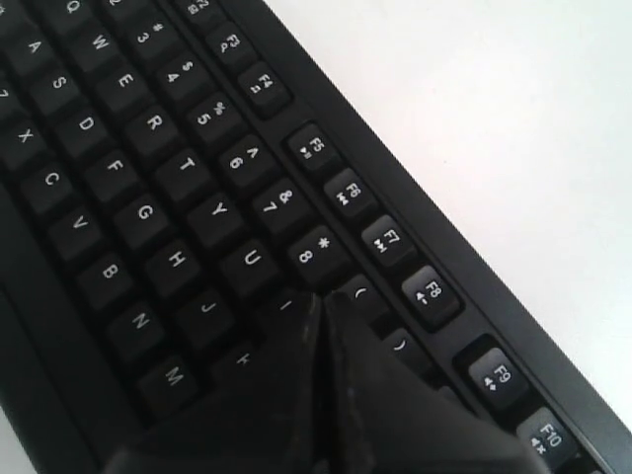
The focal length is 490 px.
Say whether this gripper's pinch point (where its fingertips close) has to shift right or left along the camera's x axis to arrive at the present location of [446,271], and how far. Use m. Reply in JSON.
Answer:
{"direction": "right", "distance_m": 0.037}

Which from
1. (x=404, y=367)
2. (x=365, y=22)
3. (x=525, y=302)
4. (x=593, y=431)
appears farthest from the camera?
(x=365, y=22)

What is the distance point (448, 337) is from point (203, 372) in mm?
71

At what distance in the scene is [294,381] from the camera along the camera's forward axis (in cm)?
7.5

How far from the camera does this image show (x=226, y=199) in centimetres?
15.2

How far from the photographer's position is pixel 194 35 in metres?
0.168

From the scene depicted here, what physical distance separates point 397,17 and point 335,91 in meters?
0.050

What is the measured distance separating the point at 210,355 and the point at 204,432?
87mm

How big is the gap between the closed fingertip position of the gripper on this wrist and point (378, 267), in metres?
0.034

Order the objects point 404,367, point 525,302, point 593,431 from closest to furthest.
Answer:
point 404,367 → point 593,431 → point 525,302

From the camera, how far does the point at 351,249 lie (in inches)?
5.73

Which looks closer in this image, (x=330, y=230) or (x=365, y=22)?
(x=330, y=230)

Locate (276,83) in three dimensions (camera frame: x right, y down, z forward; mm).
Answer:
(-12, -44, 159)

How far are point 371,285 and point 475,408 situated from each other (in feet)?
0.140

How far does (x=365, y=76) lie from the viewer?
7.12 inches

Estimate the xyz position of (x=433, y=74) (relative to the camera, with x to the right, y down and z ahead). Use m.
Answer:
(0.043, -0.053, 0.180)

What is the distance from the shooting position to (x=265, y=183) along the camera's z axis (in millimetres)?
154

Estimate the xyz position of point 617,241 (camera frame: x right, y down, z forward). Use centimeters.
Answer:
(10.3, 0.8, 16.7)

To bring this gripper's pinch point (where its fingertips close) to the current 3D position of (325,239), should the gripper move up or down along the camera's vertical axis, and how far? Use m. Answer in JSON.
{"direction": "up", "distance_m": 0.027}

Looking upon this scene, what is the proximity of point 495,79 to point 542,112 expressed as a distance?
0.020m

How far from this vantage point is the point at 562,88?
7.03 inches

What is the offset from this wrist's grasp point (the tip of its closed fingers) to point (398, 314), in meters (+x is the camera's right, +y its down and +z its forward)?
(0.022, -0.006, 0.020)

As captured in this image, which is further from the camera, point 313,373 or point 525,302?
point 525,302

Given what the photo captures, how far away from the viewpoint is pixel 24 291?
15.2 cm

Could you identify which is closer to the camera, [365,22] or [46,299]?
[46,299]

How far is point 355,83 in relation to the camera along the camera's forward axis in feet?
0.591

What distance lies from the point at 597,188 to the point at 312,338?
5.16 inches
